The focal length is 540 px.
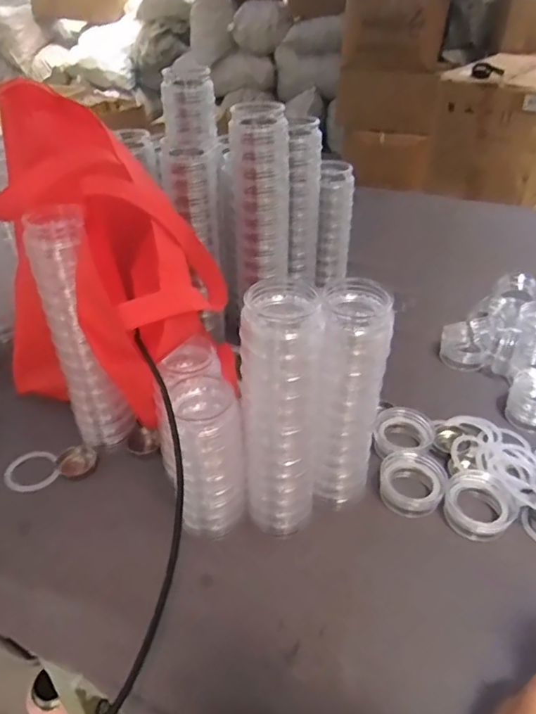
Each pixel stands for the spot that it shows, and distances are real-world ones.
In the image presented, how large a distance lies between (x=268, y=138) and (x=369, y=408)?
12.54 inches

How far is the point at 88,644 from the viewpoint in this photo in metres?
0.477

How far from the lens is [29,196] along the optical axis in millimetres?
510

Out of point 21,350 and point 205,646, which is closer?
point 205,646

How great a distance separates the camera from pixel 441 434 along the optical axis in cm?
64.5

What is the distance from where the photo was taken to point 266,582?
0.510 meters

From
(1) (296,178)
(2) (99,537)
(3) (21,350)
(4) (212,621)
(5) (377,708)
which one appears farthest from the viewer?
(1) (296,178)

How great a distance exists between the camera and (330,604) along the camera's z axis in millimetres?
492

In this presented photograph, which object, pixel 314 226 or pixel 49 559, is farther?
pixel 314 226

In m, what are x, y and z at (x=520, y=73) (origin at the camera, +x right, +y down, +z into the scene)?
(0.984, -1.102, 2.160)

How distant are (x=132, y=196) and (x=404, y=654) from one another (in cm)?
46.1

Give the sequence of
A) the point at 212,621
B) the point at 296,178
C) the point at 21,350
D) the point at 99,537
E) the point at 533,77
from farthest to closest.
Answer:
the point at 533,77 → the point at 296,178 → the point at 21,350 → the point at 99,537 → the point at 212,621

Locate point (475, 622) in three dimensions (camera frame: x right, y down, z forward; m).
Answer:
(0.184, 0.236, 0.474)

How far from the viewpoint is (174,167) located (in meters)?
0.647

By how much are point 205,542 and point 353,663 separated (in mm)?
179

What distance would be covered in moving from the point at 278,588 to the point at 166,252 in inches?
12.95

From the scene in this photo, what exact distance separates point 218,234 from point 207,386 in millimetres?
294

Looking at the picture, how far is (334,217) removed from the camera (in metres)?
0.834

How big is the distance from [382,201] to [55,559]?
1178mm

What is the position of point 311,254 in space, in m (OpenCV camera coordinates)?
(0.065, -0.155, 0.829)

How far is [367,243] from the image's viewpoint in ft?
4.774

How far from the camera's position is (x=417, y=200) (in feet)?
4.423

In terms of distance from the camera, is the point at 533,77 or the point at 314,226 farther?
the point at 533,77
